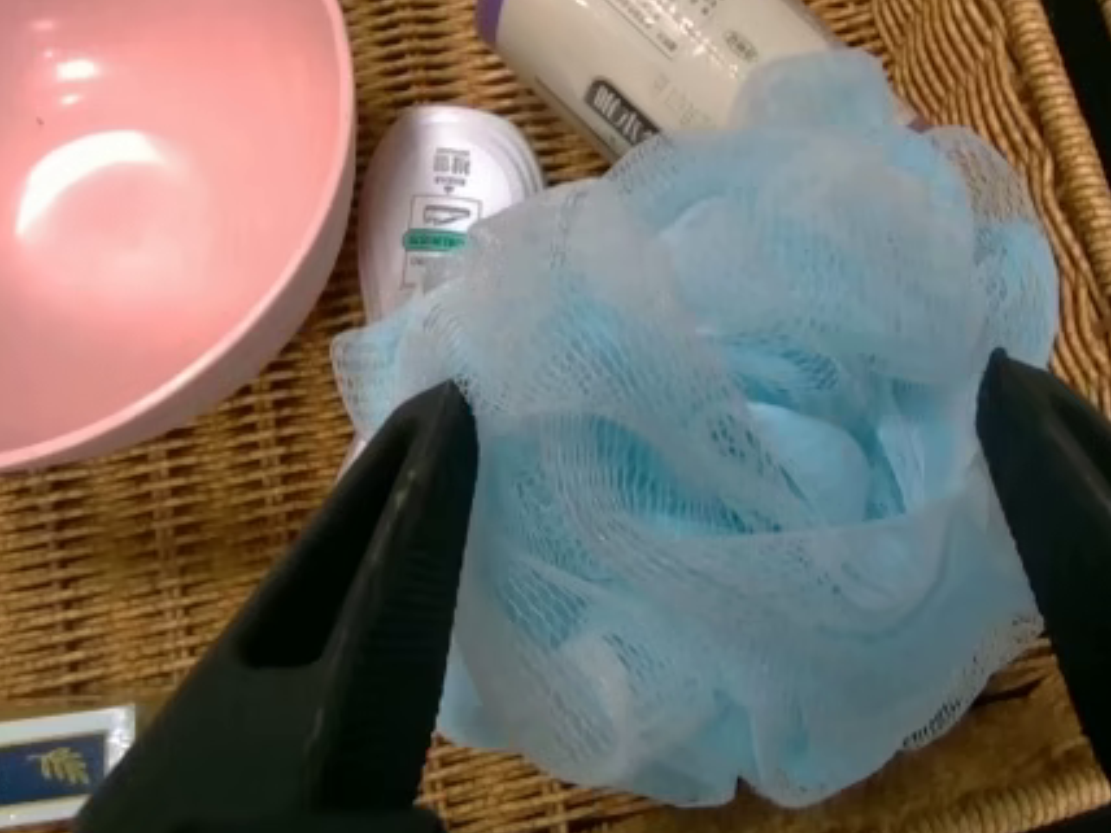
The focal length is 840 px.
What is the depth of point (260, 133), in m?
0.224
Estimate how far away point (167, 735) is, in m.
0.069
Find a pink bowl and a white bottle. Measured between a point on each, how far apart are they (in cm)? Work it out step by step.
Pink bowl: at (79, 193), depth ≈ 22.0 cm
White bottle: at (434, 193), depth ≈ 20.9 cm
Difference across the image ≈ 9.7 cm
Depth difference = 22.0 - 20.9 = 1.1 cm
Straight-line distance = √(difference across the image² + depth difference²) = √(9.7² + 1.1²) = 9.8 cm
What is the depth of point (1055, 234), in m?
0.210
